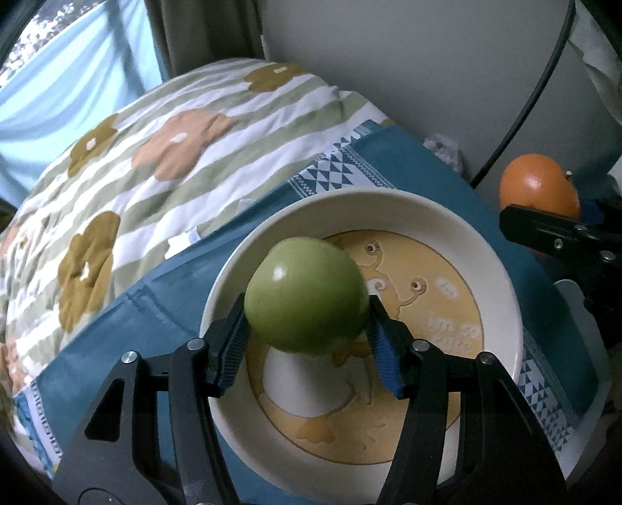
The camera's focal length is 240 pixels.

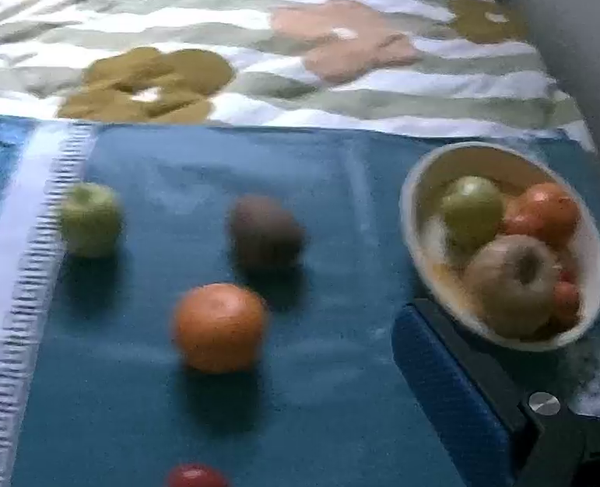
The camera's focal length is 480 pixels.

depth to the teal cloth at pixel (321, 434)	28.7 centimeters
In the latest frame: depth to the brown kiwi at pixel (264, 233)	32.6 centimeters
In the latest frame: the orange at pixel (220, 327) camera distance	27.0 centimeters
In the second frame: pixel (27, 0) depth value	79.3 centimeters
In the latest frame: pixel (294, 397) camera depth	29.9 centimeters
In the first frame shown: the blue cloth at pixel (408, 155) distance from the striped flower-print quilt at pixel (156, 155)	56.8 centimeters
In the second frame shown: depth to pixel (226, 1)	87.7 centimeters
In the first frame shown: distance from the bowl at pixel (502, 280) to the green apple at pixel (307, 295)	14.0 centimeters
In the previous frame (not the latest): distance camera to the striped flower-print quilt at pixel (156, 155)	48.4 centimeters
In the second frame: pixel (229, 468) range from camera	26.6 centimeters
